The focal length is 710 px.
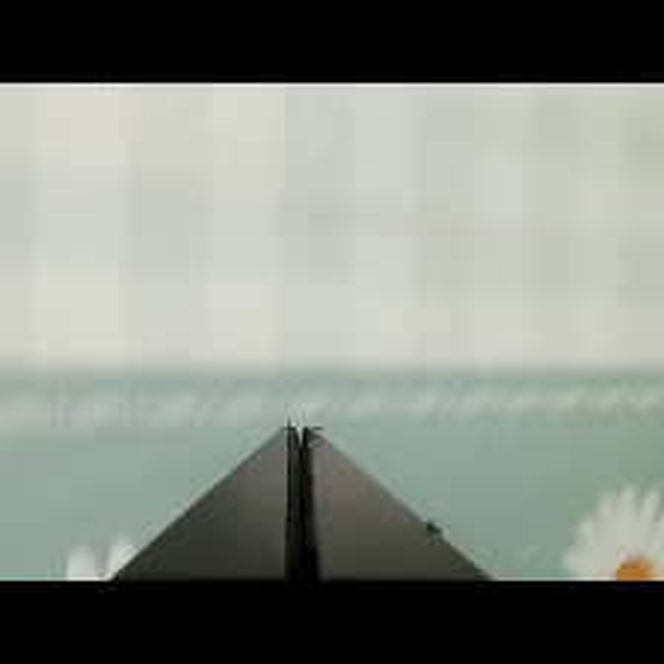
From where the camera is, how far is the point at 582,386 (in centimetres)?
43.3

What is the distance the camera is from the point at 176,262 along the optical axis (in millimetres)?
331

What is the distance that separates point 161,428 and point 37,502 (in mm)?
61

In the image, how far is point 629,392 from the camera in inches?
17.71

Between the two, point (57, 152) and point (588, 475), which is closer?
point (57, 152)

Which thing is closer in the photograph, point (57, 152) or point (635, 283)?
point (57, 152)

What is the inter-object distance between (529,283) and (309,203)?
146mm

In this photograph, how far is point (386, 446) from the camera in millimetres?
374

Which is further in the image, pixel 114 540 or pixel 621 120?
pixel 621 120

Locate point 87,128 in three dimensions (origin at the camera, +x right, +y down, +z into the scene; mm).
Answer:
(-98, -95, 313)

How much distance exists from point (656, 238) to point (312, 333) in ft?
0.85

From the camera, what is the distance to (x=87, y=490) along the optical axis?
31.1cm

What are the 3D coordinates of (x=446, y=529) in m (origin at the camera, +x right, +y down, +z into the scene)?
(0.074, 0.101, 0.386)

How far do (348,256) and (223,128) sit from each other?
89 mm

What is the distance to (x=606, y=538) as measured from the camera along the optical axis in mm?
433

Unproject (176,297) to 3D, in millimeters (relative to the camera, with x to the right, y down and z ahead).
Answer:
(-62, -21, 331)

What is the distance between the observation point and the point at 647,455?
45.3 centimetres

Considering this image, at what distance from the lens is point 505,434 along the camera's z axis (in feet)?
1.33

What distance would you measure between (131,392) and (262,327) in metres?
0.07

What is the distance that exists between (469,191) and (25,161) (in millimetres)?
234

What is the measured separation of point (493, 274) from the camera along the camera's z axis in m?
0.41
